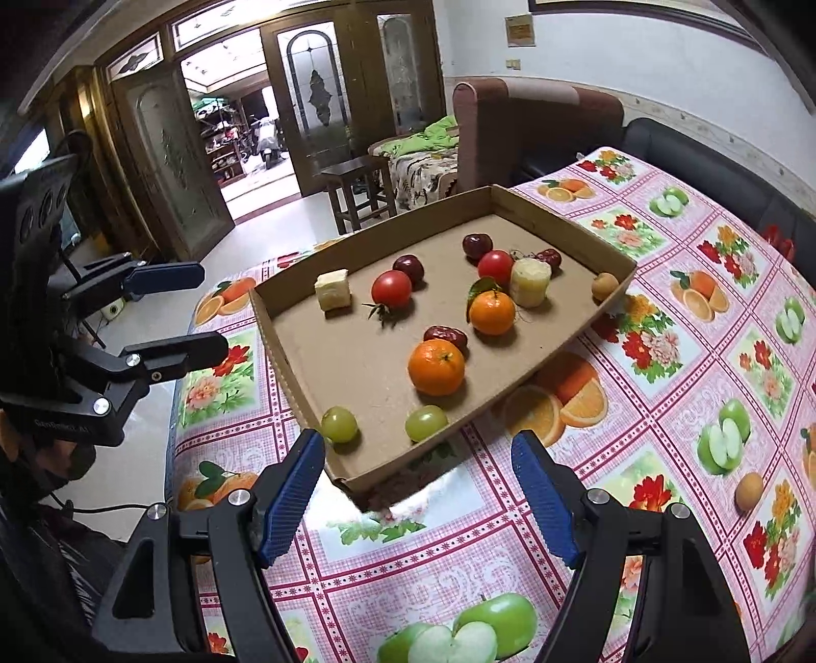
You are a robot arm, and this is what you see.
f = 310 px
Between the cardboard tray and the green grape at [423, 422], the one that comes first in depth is the green grape.
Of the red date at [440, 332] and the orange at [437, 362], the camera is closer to the orange.
